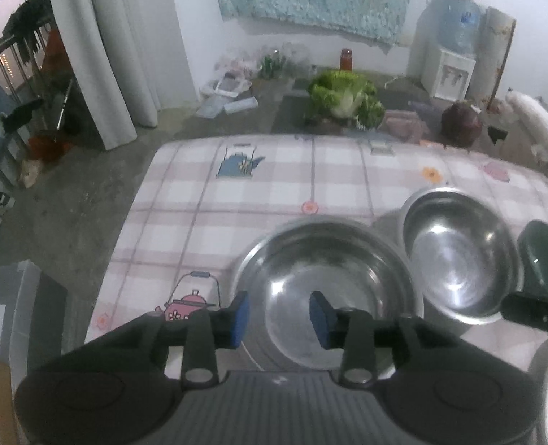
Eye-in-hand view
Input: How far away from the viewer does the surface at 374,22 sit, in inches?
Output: 52.8 inches
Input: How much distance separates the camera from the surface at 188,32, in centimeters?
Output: 119.9 centimeters
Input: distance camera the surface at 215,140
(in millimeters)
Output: 434 millimeters
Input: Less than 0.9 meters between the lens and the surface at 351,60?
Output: no
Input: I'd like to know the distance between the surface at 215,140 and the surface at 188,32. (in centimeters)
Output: 127.9 centimeters
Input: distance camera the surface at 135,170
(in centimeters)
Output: 118.0 centimeters
